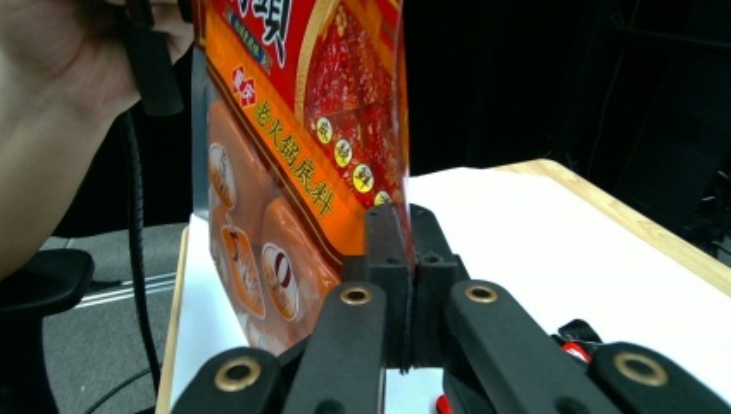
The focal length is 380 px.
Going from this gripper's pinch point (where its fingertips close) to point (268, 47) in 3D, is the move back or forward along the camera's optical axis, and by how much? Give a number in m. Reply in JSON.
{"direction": "forward", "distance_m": 0.030}

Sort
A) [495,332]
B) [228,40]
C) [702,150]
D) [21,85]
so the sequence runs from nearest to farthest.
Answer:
[495,332], [228,40], [21,85], [702,150]

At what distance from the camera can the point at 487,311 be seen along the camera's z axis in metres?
0.07

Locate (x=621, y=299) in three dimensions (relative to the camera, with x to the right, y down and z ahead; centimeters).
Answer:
(24.8, 8.9, 35.9)

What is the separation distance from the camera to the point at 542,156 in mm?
1508

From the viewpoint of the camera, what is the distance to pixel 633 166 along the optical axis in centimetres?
135.9

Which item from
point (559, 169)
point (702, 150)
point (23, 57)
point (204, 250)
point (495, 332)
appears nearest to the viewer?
point (495, 332)

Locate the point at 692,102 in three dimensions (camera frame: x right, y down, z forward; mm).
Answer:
(1052, -336, 1196)

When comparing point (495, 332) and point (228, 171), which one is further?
point (228, 171)

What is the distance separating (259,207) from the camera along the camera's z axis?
0.574 ft

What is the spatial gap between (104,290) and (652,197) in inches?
75.14

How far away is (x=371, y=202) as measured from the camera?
0.11 metres

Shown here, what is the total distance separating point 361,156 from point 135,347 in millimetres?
1161

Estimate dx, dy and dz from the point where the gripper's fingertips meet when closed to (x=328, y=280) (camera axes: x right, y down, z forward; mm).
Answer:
(-22, 19, 21)

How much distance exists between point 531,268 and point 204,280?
344 millimetres

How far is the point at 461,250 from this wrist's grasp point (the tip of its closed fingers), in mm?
327

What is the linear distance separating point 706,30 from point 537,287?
1217 mm

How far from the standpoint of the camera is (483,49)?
1252 millimetres

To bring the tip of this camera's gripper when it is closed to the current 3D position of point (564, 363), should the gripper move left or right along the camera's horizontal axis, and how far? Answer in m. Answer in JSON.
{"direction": "right", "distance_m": 0.020}

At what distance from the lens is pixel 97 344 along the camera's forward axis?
3.300 ft

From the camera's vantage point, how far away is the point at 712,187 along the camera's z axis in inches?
53.18

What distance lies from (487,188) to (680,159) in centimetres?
119.1

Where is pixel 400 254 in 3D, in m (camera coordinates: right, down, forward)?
(0.008, 0.010, 0.083)

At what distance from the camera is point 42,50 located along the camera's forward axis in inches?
8.60

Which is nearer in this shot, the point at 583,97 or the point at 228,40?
the point at 228,40

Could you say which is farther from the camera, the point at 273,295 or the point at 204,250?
the point at 204,250

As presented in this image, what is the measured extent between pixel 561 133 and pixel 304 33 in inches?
58.77
